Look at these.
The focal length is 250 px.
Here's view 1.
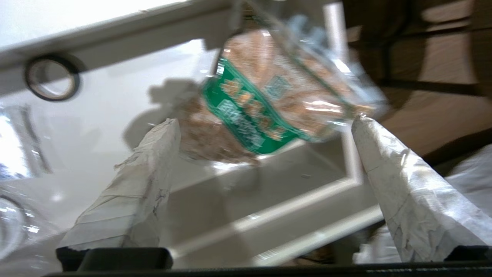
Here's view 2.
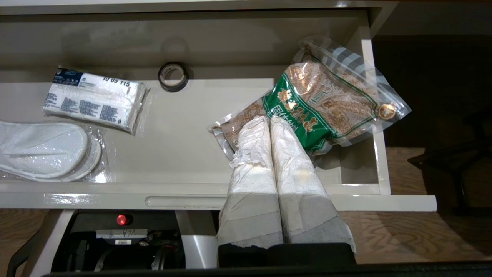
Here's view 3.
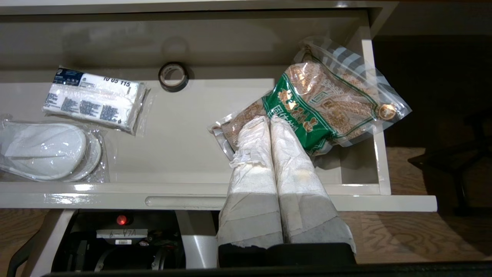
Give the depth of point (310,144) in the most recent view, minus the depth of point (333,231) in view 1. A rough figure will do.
0.08 meters.
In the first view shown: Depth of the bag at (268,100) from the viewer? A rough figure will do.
0.32 meters.
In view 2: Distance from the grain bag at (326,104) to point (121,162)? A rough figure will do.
0.41 meters.
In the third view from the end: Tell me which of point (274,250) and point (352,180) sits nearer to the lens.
Point (274,250).
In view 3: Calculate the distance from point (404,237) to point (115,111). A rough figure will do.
0.94 meters.
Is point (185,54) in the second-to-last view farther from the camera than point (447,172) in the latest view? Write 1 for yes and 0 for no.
0
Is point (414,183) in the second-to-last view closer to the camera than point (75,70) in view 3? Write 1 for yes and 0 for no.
0
